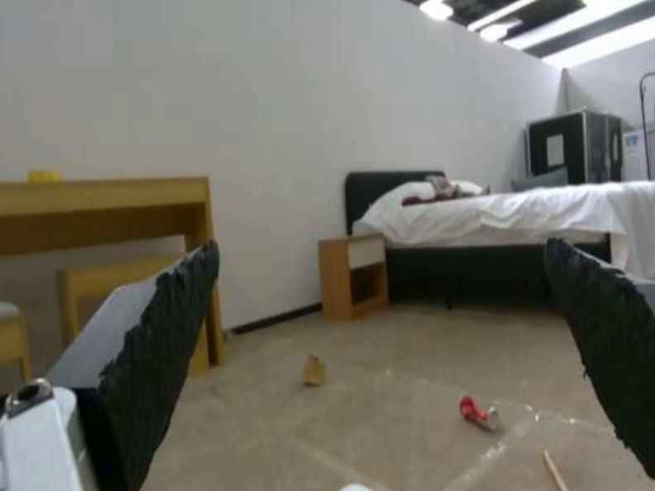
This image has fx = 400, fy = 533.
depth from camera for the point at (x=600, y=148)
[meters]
5.128
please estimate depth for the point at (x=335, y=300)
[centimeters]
288.4
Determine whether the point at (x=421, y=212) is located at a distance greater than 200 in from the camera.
no
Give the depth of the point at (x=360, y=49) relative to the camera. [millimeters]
3623
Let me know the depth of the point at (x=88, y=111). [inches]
90.8
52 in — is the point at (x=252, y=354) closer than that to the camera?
no
